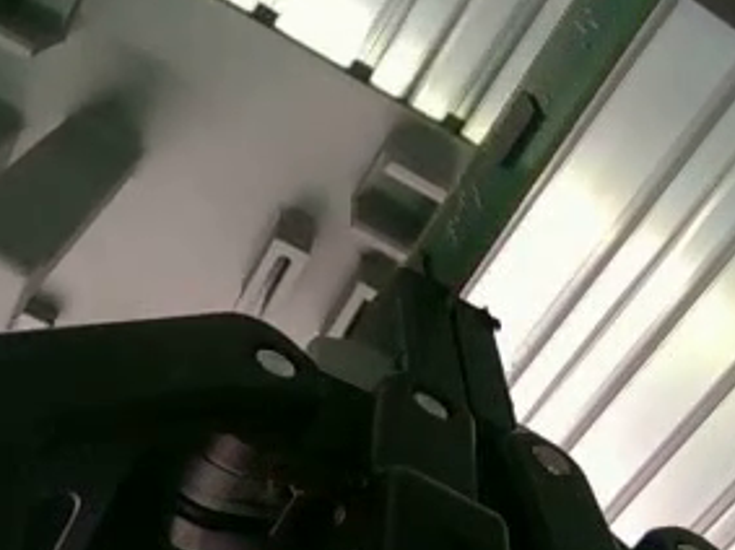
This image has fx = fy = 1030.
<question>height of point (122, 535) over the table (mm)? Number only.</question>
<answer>303</answer>
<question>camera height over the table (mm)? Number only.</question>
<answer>388</answer>
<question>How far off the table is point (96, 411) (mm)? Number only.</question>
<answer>308</answer>
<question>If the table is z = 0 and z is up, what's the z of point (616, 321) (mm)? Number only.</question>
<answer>0</answer>
